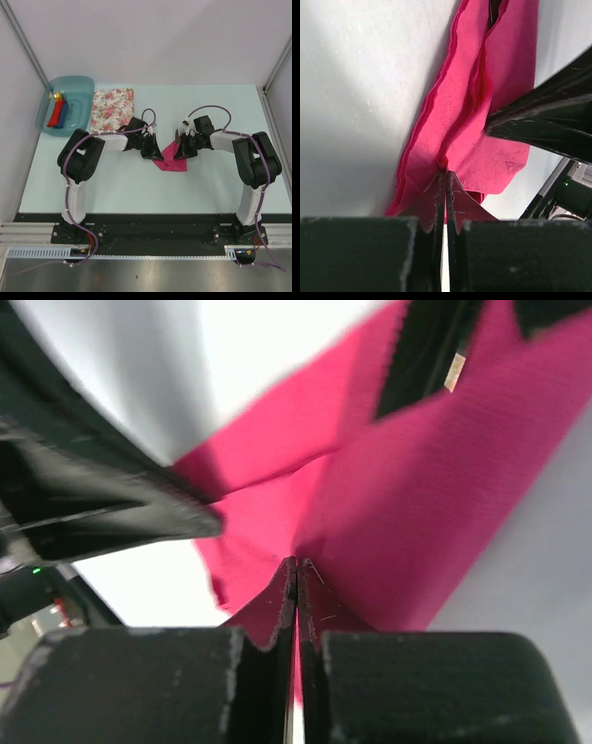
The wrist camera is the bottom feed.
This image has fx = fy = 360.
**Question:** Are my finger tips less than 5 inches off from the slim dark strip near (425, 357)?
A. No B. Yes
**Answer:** B

